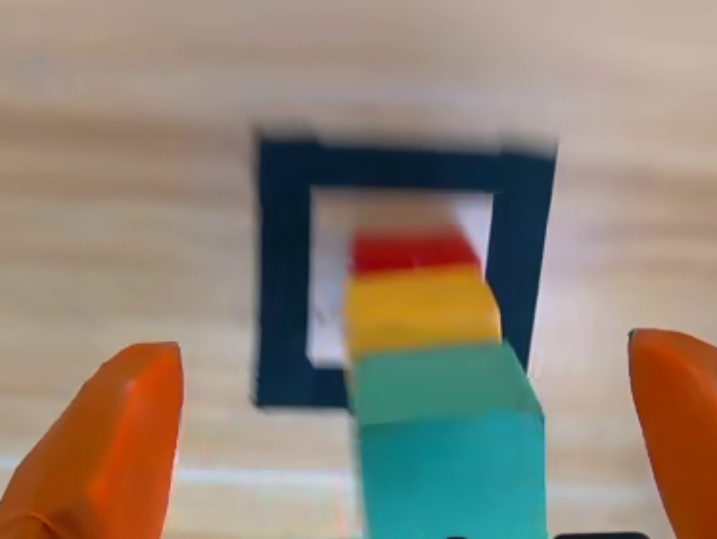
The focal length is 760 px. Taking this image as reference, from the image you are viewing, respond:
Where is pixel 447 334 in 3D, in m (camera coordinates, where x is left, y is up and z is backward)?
(-0.023, -0.017, -0.198)

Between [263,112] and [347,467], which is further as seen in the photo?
[347,467]

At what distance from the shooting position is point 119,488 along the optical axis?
0.344 ft

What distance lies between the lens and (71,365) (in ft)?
0.943

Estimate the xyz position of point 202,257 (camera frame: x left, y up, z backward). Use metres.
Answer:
(0.057, 0.004, -0.278)

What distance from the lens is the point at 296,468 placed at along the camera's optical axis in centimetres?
29.8

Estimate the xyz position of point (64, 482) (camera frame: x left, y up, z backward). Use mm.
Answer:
(39, -28, -98)

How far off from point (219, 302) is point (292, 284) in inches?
1.11

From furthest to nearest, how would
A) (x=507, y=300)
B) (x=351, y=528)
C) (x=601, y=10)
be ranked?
(x=351, y=528)
(x=507, y=300)
(x=601, y=10)

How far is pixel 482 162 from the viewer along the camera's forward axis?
271 mm

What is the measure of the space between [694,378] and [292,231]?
18.3cm

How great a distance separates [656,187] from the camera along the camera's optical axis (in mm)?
273

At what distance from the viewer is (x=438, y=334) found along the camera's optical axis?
198 mm

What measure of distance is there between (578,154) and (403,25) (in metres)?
0.076

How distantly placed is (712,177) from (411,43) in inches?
4.65

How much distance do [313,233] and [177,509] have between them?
0.128 meters

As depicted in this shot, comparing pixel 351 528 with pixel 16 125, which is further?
pixel 351 528

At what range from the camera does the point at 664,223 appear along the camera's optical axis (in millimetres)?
276

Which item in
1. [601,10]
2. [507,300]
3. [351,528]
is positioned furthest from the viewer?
[351,528]

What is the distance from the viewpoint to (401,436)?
0.548 feet

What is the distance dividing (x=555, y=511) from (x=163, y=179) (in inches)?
7.94

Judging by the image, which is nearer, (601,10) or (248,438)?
(601,10)

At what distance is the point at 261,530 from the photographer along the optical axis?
0.304 metres
